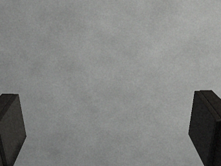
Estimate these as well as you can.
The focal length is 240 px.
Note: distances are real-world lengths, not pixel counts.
Q1. how far apart pixel <30, 149> and pixel <9, 37>
A1. approximately 10.6 in

Q2. what's the gap in depth from pixel <216, 52> to pixel <30, 149>
A2. approximately 5.1 in

Q3. How far does the camera sit from pixel <133, 34>?
A3. approximately 15.3 in

Q4. I'd like the distance from the camera to pixel <199, 68>.
A4. approximately 16.7 in

Q5. Please determine how far apart pixel <41, 89> and pixel <216, 52> are.
A5. approximately 12.5 in

Q6. Give me the depth of pixel <9, 37>.
A6. approximately 15.4 in

